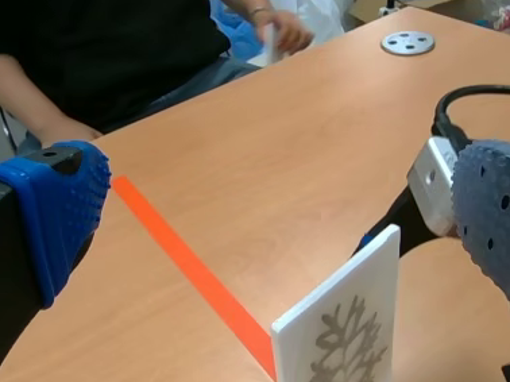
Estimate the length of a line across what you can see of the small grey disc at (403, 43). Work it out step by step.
True span ≈ 7.5 cm
Endpoints: (382, 43), (435, 43)
Span in pixels = 435 − 382 = 53 px
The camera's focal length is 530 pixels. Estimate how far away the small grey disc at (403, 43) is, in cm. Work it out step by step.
Distance = focal length × true span ÷ span in pixels = 530 × 7.5 ÷ 53 = 75.0 cm
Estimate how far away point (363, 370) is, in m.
0.307
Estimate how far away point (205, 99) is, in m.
0.719
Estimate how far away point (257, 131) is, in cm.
64.1
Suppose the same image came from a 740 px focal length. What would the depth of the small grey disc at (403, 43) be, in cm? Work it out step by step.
Distance = focal length × true span ÷ span in pixels = 740 × 7.5 ÷ 53 = 104.7 cm
